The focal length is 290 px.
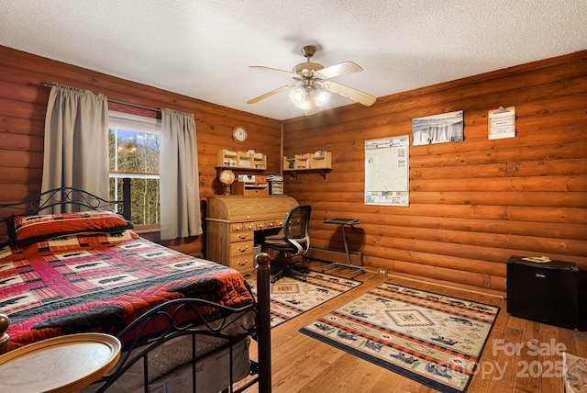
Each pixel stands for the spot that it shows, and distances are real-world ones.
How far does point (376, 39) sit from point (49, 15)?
2.55m

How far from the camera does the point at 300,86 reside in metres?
2.70

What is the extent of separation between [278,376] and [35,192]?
9.47 feet

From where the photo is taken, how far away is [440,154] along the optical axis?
360 cm

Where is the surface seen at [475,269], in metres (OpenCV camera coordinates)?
(2.08, 0.83, 3.32)

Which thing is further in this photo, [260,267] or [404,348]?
[404,348]

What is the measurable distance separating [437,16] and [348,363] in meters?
2.59

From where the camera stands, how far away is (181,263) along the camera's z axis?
73.8 inches

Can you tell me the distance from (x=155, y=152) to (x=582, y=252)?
481 centimetres

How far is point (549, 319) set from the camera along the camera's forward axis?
8.32 ft

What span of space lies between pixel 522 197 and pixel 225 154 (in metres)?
3.67

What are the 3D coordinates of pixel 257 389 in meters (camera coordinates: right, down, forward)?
(-0.22, 1.20, 1.80)

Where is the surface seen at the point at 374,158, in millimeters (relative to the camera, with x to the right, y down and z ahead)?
(1167, -547, 4168)

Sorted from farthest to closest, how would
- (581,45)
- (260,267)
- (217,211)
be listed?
(217,211), (581,45), (260,267)

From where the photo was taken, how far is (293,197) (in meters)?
5.11

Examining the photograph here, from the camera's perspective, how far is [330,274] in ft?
13.3

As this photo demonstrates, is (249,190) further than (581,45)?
Yes

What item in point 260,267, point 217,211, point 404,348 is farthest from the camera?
point 217,211

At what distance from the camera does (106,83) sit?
327cm

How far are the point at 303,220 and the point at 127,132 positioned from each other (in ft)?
8.05

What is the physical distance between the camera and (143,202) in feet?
12.4

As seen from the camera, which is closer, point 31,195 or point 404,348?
point 404,348

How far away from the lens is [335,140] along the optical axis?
4.63 metres
